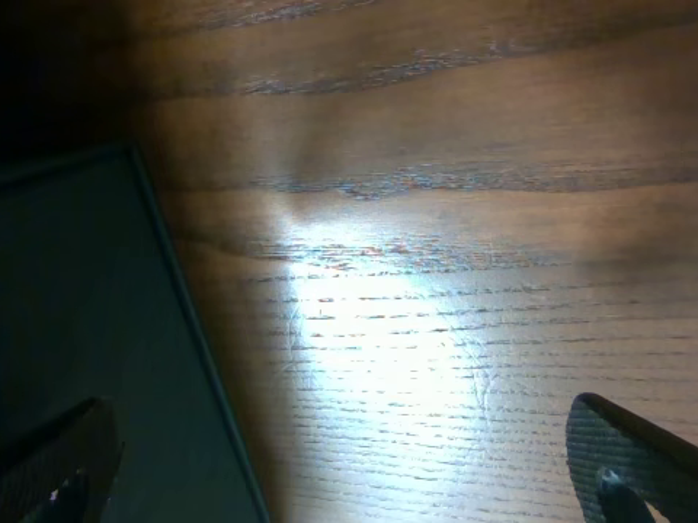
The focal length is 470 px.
Looking through the camera, pixel (55, 41) is about 12.3cm away.
From the camera's viewpoint, the closer of pixel (377, 153) and pixel (79, 146) is pixel (377, 153).
The range from the camera to pixel (658, 299) is 11.0cm.
Measured from the camera, pixel (426, 204) is 11.5cm away.
